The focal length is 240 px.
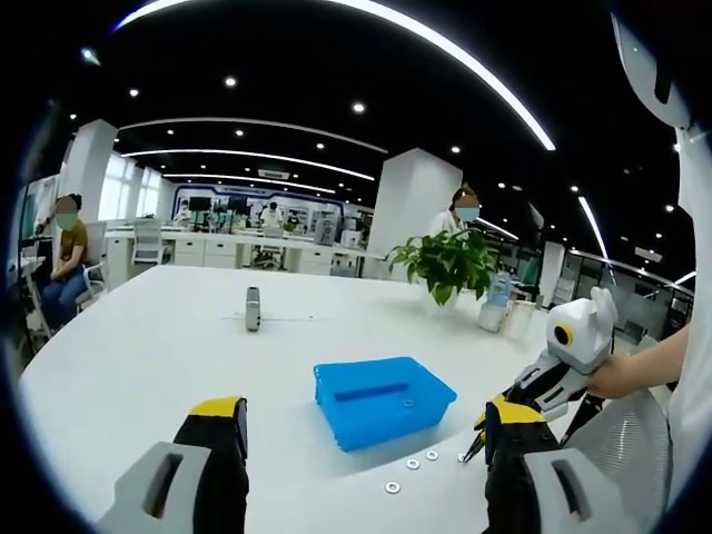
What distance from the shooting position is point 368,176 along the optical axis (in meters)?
4.516

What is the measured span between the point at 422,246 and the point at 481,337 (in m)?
0.361

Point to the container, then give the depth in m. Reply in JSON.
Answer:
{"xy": [384, 398], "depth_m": 0.330}

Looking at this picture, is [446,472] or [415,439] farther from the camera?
[415,439]

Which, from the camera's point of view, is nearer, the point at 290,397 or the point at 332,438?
the point at 332,438

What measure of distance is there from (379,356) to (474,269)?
43.1 cm

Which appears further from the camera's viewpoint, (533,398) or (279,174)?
(279,174)

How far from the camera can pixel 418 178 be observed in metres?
2.887

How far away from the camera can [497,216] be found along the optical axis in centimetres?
446.1

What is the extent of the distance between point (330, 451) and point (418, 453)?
10.5 centimetres

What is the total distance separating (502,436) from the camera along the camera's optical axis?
0.234 feet

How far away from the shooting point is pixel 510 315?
2.189ft

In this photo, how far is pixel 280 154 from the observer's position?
377.8cm

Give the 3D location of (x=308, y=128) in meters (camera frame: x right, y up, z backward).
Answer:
(-0.955, 2.459, -2.900)

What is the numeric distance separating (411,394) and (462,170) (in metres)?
3.732

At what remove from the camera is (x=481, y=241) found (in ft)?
2.389

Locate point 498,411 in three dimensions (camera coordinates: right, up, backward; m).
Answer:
(0.063, -0.060, -0.092)

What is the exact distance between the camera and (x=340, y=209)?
5.065m
